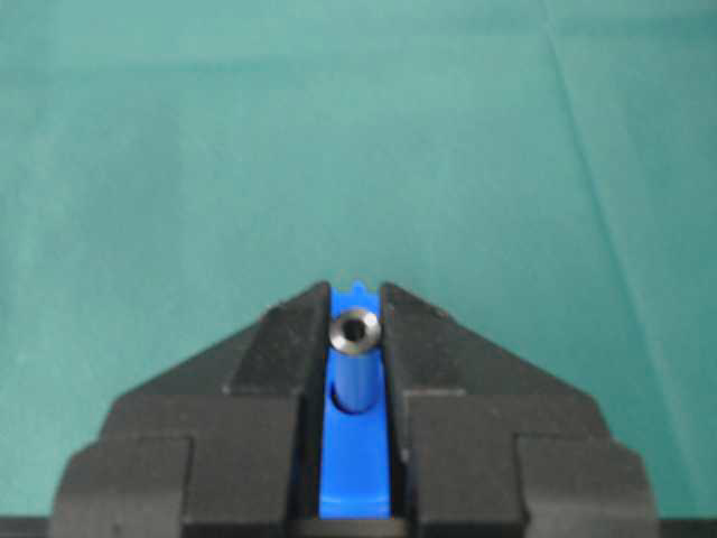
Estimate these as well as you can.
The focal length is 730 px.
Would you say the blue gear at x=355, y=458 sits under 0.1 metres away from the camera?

no

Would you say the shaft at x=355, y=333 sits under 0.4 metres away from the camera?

yes

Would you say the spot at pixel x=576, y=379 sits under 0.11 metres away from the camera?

no

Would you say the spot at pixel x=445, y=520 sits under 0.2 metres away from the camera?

yes

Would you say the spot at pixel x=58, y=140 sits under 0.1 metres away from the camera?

no

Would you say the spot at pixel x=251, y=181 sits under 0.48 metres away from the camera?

yes

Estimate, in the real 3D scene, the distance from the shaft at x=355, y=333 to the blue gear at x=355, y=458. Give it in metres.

roughly 0.048 metres

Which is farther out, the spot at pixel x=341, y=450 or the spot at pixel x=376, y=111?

The spot at pixel x=376, y=111, by depth.

